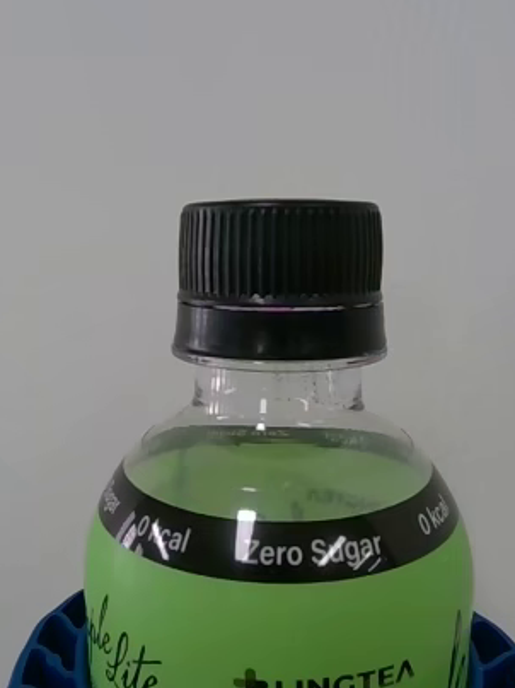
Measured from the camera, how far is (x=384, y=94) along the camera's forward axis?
0.215 m

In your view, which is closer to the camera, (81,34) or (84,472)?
(81,34)

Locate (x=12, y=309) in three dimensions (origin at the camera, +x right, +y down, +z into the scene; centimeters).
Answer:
(-9.2, -1.3, 24.8)

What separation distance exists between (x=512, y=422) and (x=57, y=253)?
0.168m

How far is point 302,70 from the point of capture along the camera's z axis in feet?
0.717

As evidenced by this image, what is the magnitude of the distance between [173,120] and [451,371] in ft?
0.408

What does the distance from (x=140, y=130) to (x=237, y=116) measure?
0.034m

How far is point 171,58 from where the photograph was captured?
22.5 centimetres

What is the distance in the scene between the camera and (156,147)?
0.231m

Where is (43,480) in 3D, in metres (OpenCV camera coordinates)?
(-0.085, 0.055, 0.260)

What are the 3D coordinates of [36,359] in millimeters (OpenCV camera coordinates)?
(-84, 6, 249)

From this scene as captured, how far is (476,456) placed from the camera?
224 millimetres

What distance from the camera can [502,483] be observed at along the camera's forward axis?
0.224 m

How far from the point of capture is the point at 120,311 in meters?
0.242

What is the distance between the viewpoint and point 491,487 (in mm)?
225

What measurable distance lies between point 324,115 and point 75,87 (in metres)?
0.086

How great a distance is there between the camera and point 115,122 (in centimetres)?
23.1

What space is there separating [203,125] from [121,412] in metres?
0.106

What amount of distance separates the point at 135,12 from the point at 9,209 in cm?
8.0
